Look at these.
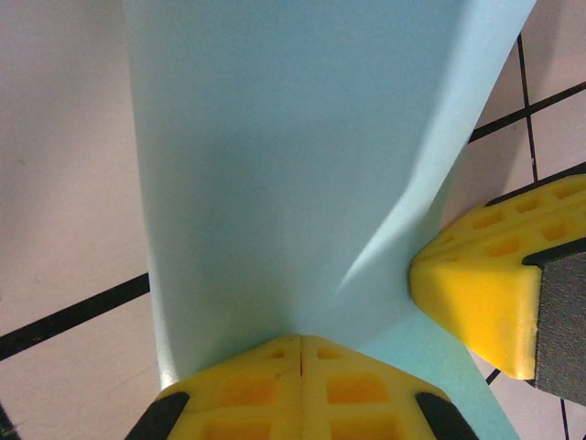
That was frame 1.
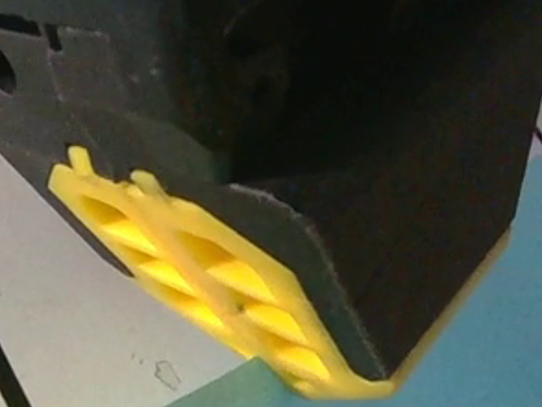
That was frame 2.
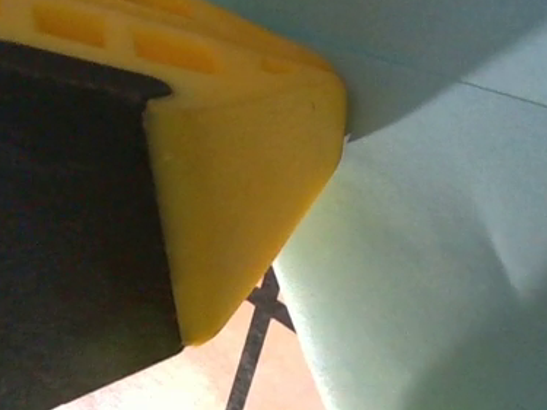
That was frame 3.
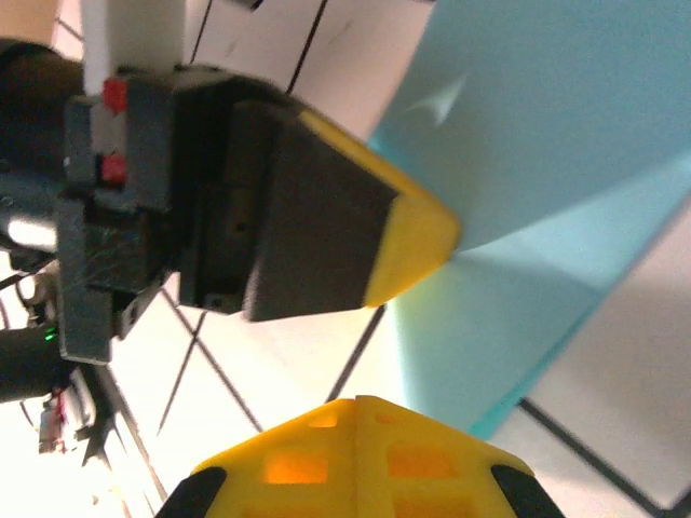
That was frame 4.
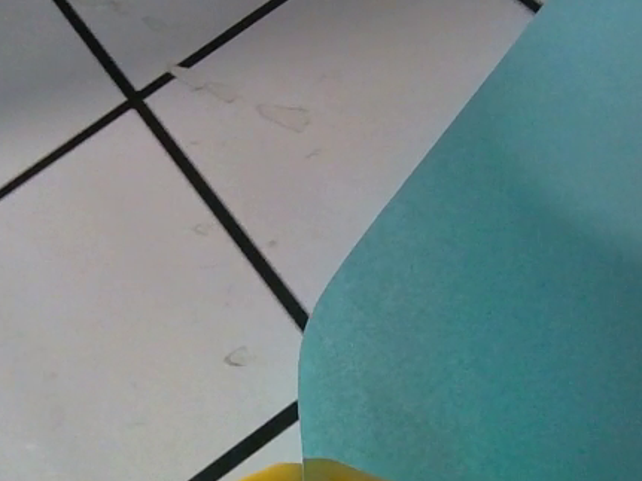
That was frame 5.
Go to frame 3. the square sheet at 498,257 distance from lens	8 centimetres
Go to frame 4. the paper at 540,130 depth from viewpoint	13 centimetres
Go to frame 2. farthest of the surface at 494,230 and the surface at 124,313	The surface at 124,313
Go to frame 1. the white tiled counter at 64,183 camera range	7 centimetres
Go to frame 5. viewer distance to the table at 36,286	15 centimetres
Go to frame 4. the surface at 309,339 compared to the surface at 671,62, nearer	The surface at 671,62
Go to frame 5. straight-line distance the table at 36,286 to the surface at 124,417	4 centimetres
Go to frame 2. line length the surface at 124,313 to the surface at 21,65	8 centimetres
